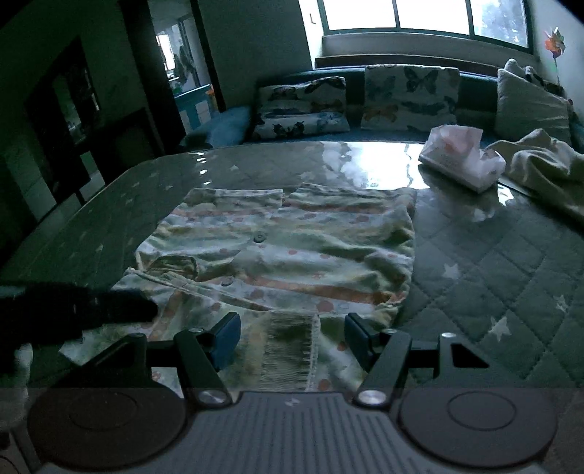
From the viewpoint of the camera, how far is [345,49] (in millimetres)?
1827

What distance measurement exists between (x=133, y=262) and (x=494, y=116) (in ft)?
6.348

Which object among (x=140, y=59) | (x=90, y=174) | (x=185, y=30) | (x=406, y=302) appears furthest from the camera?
(x=90, y=174)

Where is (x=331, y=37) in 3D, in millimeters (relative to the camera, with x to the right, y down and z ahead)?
(343, -1882, 1800)

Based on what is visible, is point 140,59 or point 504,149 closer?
point 504,149

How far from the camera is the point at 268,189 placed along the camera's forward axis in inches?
14.95

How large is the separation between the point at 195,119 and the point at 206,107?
0.962 feet

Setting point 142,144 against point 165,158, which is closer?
point 165,158

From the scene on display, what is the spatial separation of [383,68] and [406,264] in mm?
1630

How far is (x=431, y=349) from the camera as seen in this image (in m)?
0.083

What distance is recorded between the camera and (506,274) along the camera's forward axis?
19.7cm

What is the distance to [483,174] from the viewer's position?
0.275 m

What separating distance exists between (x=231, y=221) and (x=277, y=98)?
1.585 meters

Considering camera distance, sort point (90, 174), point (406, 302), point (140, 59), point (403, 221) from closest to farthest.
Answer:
point (406, 302) → point (403, 221) → point (140, 59) → point (90, 174)

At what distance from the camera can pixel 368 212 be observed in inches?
11.75

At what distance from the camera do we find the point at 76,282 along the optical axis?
1.030 feet

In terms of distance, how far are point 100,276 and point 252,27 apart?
201.8 centimetres

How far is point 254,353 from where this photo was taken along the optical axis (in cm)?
18.9

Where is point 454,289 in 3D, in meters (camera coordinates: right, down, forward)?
(0.139, 0.032, 0.201)

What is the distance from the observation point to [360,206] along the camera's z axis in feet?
1.013

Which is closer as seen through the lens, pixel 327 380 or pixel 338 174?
pixel 327 380

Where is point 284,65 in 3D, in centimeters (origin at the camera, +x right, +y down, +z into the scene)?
(-5.4, -134.8, 162.1)

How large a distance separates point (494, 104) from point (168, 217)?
1891 mm
